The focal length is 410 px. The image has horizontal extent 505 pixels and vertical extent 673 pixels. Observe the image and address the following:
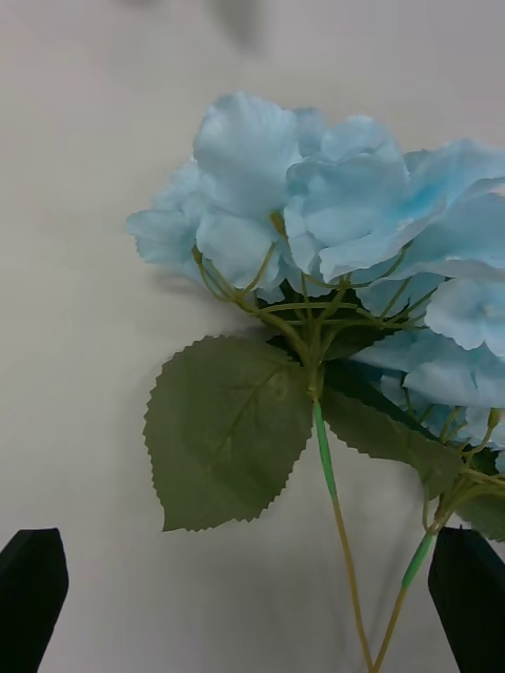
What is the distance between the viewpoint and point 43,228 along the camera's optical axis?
0.662ft

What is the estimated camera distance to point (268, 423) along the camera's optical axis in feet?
0.69

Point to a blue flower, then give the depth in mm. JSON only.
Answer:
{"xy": [346, 242], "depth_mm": 148}

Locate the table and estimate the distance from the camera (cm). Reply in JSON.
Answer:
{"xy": [74, 346], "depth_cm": 20.8}

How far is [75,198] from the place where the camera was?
7.96 inches

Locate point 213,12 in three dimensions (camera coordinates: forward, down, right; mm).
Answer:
(201, -160, -18)

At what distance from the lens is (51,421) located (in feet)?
0.69

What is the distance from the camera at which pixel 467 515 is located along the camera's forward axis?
0.24 metres

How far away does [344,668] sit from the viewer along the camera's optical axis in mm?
239

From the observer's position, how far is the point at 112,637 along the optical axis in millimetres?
223

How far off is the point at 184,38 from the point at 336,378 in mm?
185

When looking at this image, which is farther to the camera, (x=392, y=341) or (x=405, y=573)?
(x=405, y=573)

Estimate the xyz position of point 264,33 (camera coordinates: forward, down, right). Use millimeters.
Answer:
(204, -152, 7)

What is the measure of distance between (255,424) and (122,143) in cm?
15.4

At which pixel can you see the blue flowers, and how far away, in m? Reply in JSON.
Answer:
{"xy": [346, 220], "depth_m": 0.145}

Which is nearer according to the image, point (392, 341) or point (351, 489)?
point (392, 341)

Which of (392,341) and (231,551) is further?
(231,551)

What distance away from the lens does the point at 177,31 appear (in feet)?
0.66

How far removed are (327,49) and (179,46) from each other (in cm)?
7.5

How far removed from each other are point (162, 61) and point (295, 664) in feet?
1.10
